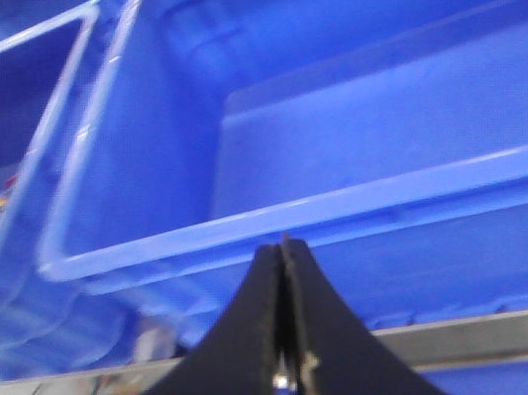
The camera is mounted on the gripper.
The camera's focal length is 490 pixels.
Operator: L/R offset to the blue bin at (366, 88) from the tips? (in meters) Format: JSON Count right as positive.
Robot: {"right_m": 0.089}
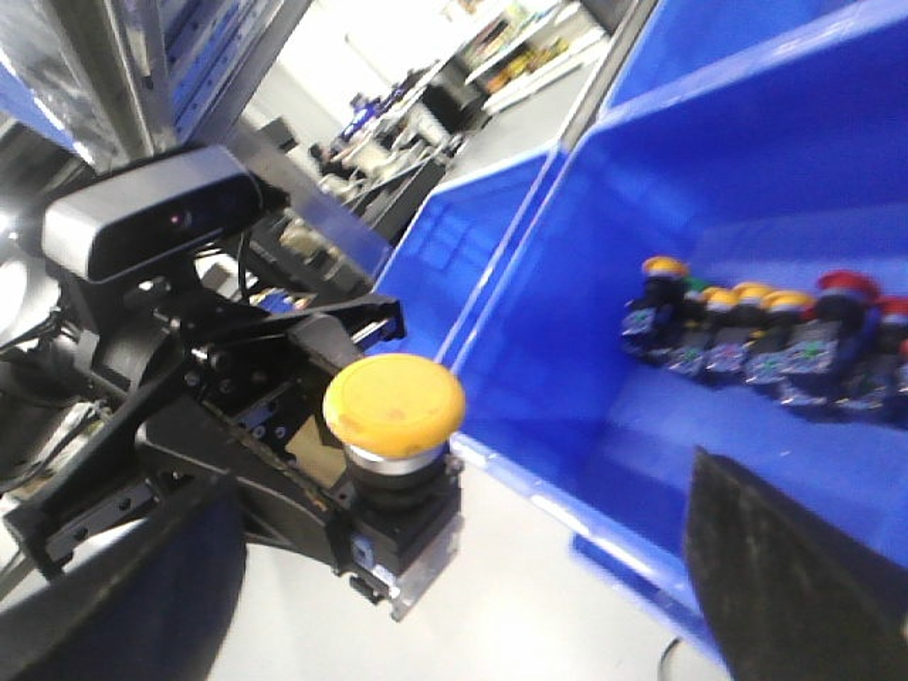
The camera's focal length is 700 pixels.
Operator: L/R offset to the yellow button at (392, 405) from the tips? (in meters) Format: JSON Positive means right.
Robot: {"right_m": -0.019}
